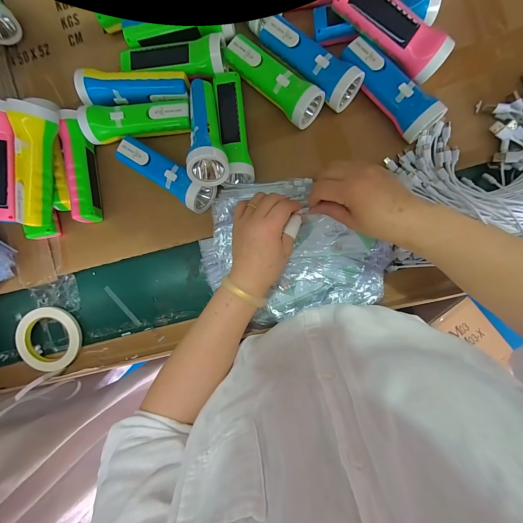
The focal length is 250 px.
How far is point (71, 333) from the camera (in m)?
0.42
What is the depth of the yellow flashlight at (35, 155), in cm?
35.0
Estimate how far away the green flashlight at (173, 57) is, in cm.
37.0
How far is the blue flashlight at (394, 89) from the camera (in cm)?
34.5
